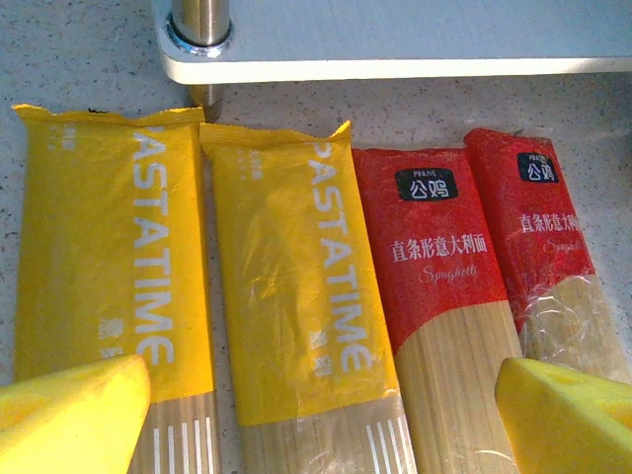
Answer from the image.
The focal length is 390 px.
Prompt: I'm about to grab the inner yellow pack at (310, 348). How wide is it in mm? Leave out the unit.
Response: 79

Prompt: Please tell me how long the inner yellow pack at (310, 348) is. Report lengths in mm. Leave out the unit.
Response: 150

Prompt: When you look at this photo, can you tell me which of the two, the inner yellow pack at (310, 348) or the metal leg at (200, 20), is positioned farther away from the camera that took it?
Response: inner yellow pack

Prompt: Checking: how far is the outer yellow pack at (113, 281) from my camera right now in mm? Leave out the unit.
Response: 172

